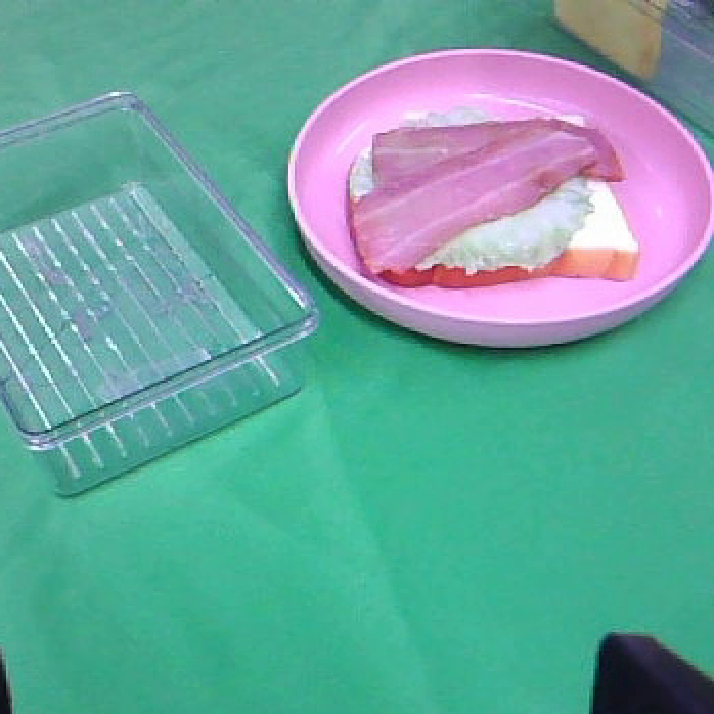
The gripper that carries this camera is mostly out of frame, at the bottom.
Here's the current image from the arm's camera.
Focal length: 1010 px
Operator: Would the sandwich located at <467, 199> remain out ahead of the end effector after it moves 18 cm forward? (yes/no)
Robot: yes
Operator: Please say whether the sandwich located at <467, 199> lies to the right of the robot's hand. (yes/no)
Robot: yes
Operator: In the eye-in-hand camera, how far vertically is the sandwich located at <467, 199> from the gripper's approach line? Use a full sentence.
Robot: Seen from the wrist camera, the sandwich located at <467, 199> sits off the gripper axis vertically, at 1.0 cm up.
